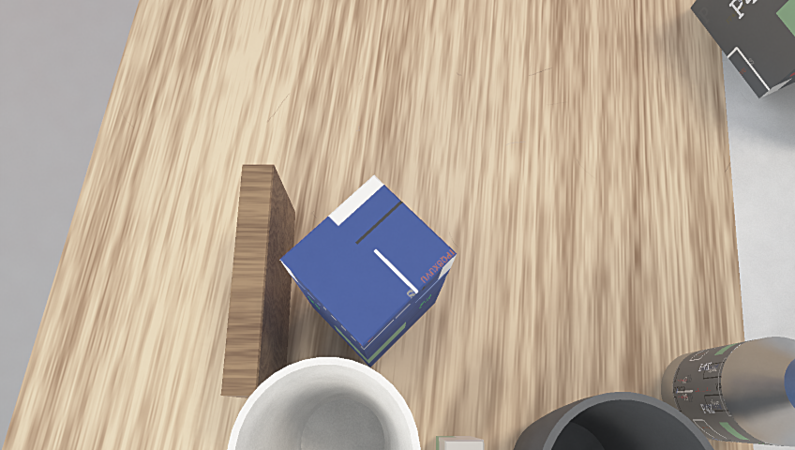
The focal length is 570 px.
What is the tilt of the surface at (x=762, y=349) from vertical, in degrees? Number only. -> 30
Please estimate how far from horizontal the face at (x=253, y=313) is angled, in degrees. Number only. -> 0
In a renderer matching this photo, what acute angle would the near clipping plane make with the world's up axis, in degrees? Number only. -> 72
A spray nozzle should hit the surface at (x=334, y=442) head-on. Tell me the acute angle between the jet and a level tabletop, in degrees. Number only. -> 90
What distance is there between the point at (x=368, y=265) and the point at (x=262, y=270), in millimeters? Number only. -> 69
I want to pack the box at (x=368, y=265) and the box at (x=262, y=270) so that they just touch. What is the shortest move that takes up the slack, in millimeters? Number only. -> 14
